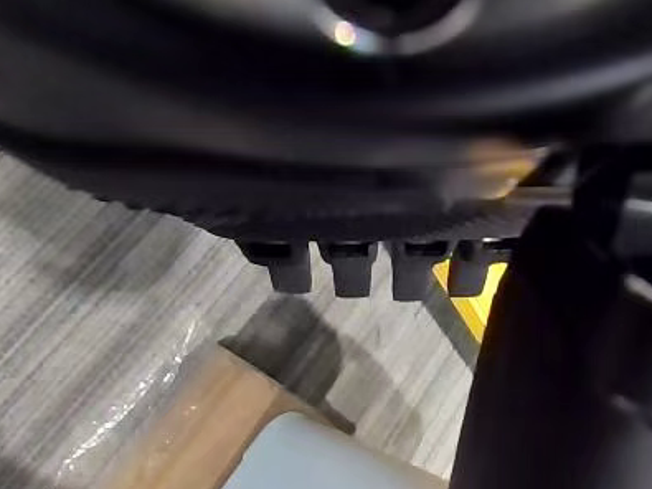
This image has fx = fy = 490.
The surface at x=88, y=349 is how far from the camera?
Estimated at 63.9 centimeters.
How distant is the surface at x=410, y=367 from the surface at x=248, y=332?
About 41.0 centimeters.
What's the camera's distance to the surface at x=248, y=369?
62.2 centimeters or so.
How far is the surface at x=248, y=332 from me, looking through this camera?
It's about 76.5 centimeters away.
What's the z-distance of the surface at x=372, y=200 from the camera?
Its depth is about 6.4 centimeters.
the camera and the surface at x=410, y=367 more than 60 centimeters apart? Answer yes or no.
yes
